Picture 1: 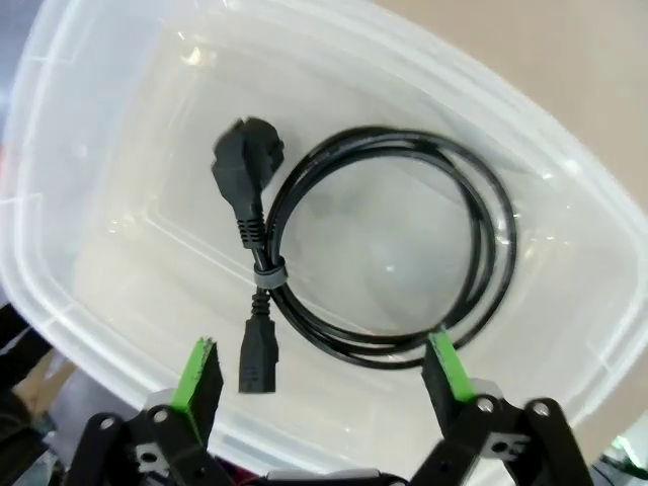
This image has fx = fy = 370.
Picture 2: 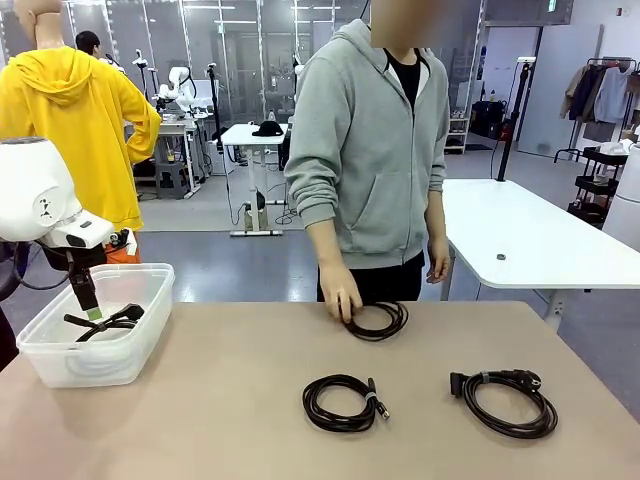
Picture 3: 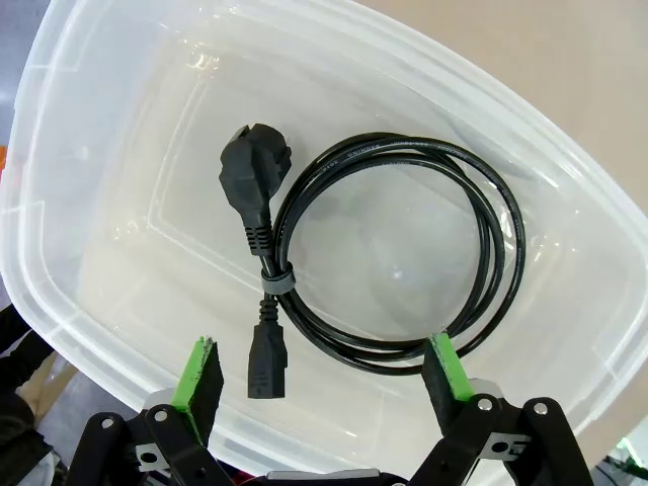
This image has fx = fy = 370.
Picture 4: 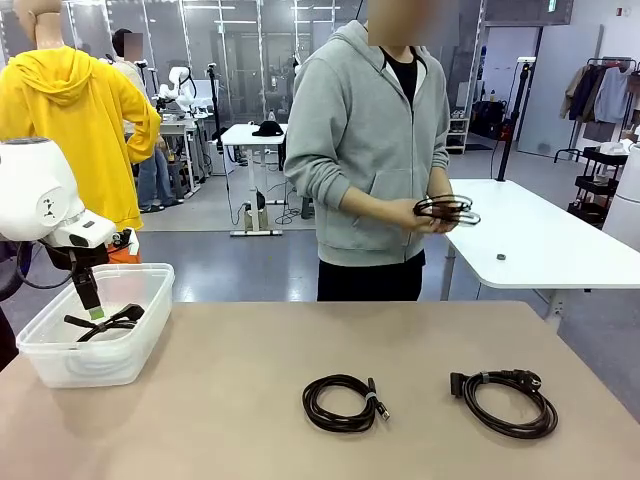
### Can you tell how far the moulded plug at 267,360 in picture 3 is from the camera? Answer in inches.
7.9

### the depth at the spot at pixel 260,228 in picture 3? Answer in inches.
7.6

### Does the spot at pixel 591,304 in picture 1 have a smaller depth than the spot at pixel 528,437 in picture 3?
No

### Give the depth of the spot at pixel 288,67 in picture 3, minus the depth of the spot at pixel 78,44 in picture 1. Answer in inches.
2.9

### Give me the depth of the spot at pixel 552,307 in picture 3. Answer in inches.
9.6

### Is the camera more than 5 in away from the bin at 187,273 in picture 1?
Yes

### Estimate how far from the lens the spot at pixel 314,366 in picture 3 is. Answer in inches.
11.1

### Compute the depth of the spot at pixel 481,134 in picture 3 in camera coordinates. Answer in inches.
8.4

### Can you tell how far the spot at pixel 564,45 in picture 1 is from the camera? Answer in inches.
7.3

